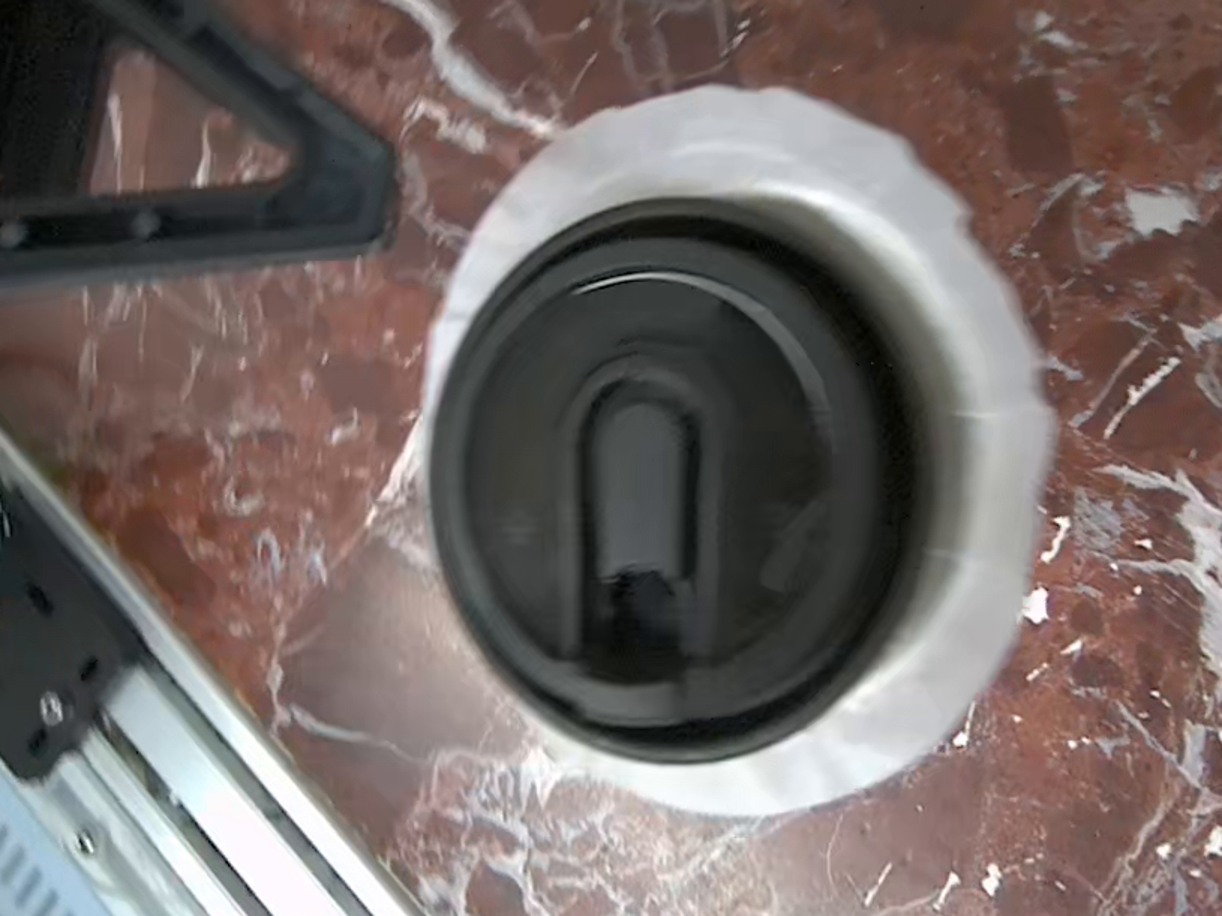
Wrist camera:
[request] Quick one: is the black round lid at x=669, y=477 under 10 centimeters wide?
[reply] Yes
